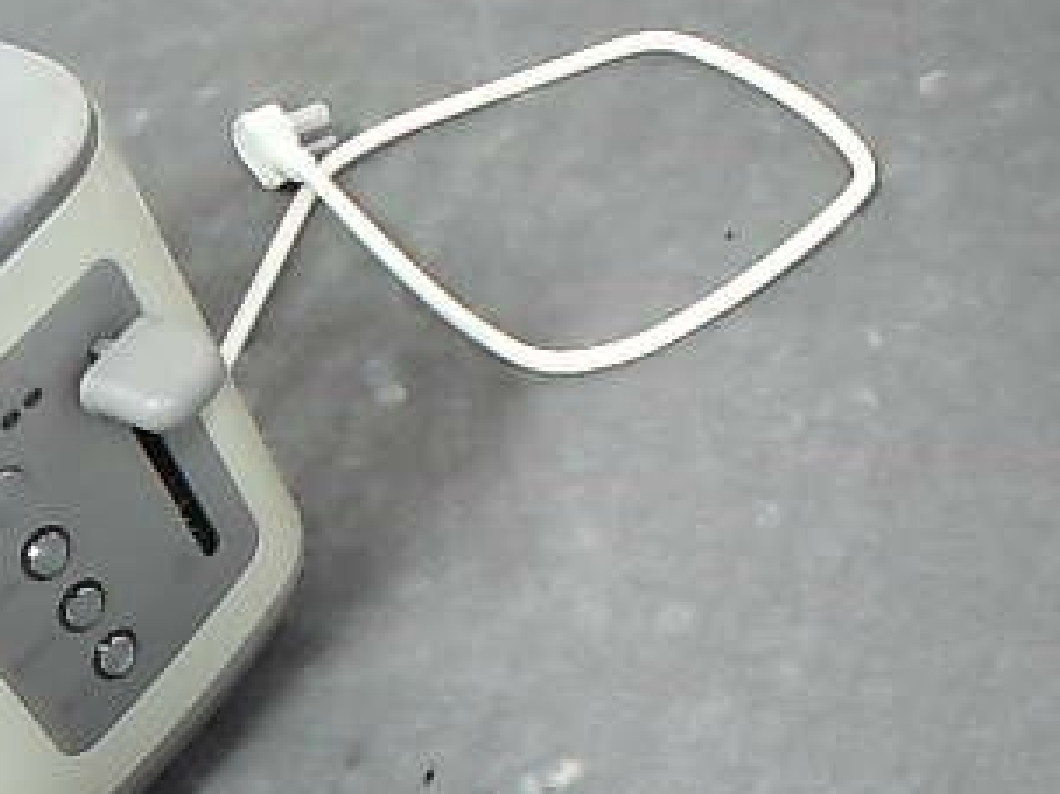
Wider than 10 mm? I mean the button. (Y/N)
Y
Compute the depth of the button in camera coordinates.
roughly 373 mm
